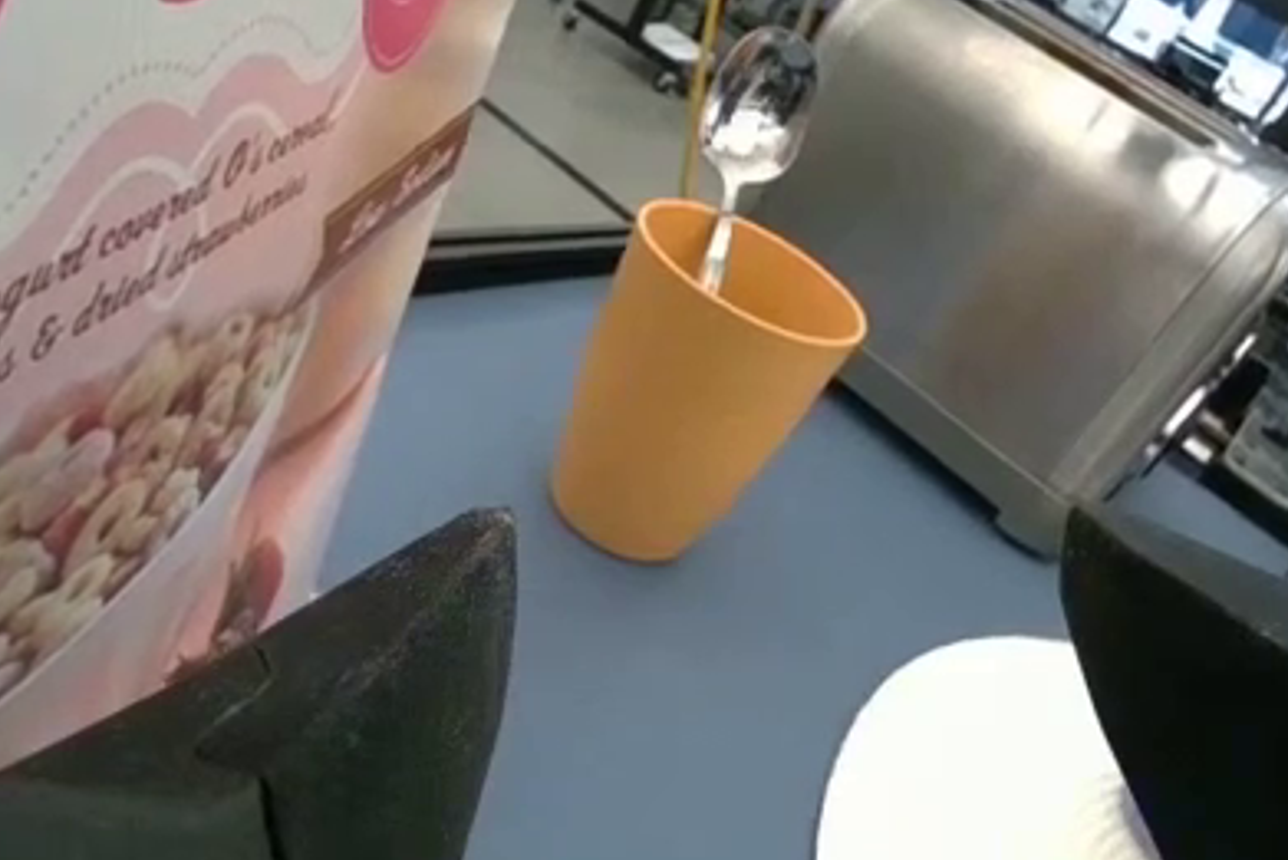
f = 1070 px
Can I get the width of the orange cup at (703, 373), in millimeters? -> 70 millimetres.
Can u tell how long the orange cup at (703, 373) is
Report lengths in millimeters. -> 122 millimetres.
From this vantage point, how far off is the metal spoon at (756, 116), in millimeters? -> 358 millimetres.
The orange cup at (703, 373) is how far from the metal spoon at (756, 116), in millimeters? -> 95 millimetres.
